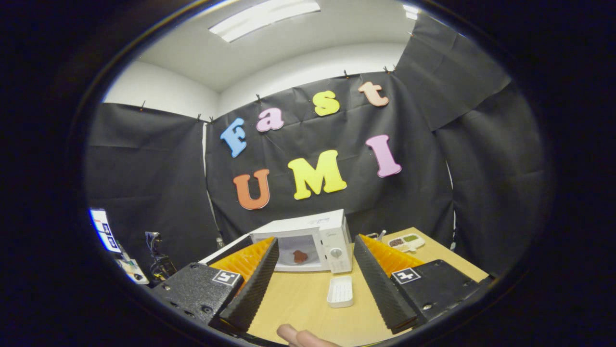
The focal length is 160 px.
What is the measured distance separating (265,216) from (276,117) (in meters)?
0.845

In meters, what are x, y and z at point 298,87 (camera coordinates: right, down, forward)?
(-0.093, -0.837, 1.099)

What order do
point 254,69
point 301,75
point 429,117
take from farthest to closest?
point 254,69, point 301,75, point 429,117

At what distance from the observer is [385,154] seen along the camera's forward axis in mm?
874

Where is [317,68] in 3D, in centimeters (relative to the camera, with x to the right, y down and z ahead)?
(8.1, -129.9, 127.4)

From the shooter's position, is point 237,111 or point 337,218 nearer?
point 337,218

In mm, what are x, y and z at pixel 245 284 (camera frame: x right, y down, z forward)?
(-39, 75, 66)

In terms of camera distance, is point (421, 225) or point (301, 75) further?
point (301, 75)

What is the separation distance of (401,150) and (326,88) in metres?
0.770

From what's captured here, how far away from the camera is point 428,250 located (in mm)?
421

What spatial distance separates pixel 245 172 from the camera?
3.614 ft

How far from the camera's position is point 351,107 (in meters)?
0.974

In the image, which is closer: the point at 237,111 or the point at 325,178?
the point at 325,178

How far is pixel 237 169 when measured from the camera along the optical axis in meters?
1.111

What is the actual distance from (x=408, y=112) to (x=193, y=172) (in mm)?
1761

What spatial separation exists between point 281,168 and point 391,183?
0.729 metres

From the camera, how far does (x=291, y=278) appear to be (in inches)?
20.27

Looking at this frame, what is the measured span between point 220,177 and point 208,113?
1.312 m

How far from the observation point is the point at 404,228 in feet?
2.606

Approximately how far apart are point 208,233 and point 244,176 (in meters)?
0.596

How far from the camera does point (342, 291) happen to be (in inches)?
12.76

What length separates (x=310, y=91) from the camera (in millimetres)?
1071

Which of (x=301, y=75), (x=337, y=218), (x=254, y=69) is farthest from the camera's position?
(x=254, y=69)
